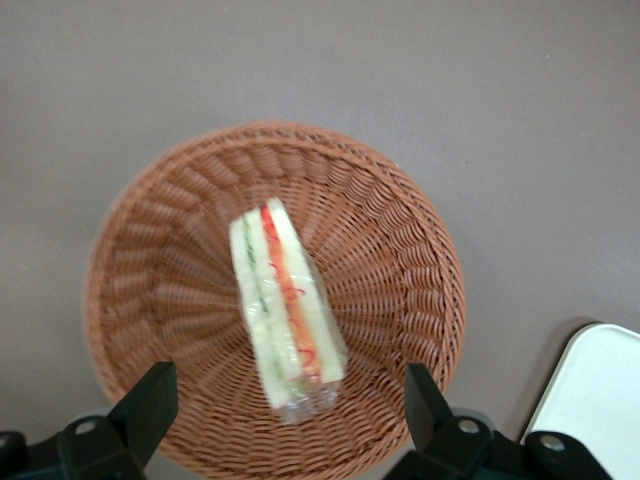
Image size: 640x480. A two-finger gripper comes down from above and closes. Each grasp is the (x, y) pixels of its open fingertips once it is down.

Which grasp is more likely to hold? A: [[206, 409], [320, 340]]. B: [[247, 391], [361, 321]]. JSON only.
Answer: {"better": "B", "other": "finger_hits_object"}

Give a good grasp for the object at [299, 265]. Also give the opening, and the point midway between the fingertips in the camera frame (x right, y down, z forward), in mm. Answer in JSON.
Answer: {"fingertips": [[236, 331], [335, 290]], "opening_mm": 73, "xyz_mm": [-25, 44, 262]}

